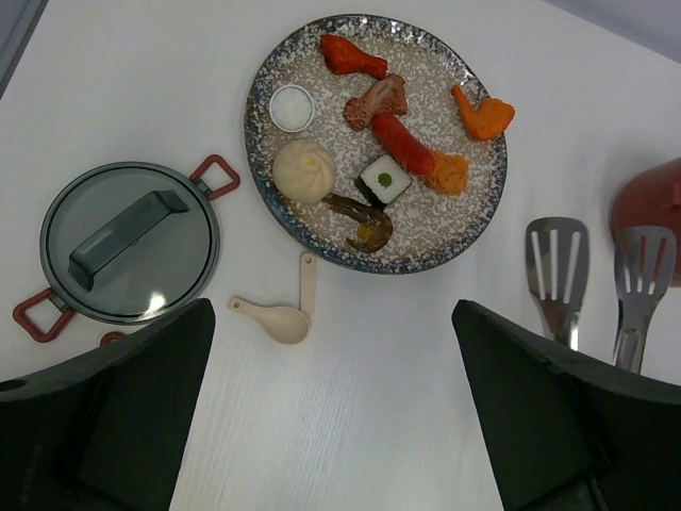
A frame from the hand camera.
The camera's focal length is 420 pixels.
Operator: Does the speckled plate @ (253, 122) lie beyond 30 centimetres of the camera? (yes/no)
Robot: Yes.
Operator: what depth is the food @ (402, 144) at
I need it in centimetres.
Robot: Around 38.7 centimetres.
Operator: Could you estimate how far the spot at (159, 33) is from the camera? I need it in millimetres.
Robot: Around 401 millimetres.
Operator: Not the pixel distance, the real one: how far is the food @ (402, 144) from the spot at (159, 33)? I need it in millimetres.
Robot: Around 262 millimetres.
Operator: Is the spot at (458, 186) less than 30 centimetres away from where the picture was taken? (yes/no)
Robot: No.
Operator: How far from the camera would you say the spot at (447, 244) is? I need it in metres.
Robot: Around 0.422 metres.
